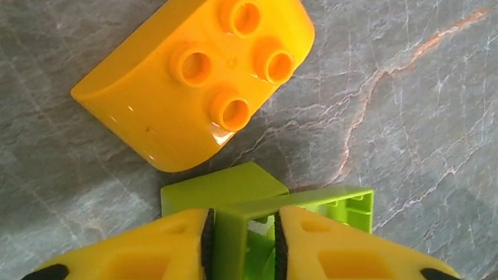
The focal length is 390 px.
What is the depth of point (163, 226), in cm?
7.8
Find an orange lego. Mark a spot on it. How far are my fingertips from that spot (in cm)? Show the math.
Where the fingertips would meet: pixel (241, 226), depth ≈ 9.4 cm
Orange lego: pixel (185, 82), depth ≈ 8.4 cm
Forward = object depth - fingertip depth = 8.4 - 9.4 = -1.0 cm
Right of the fingertips ≈ -1.2 cm
Down from the fingertips ≈ -3.5 cm
Distance = sqrt(forward^2 + right^2 + down^2) = sqrt((-1.0)^2 + (-1.2)^2 + (-3.5)^2) = 3.8 cm
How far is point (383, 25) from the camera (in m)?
0.146
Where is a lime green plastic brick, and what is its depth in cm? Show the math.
Location: (245, 182)
Opposite edges: (161, 203), (273, 177)
Size in pixels = sqrt((273 - 161)^2 + (203 - 177)^2) = 115 px
True size ≈ 3.4 cm
Distance from the camera = focal length * true size / size in pixels = 390 * 3.4 / 115 = 11.5 cm
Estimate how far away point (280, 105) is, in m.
0.130
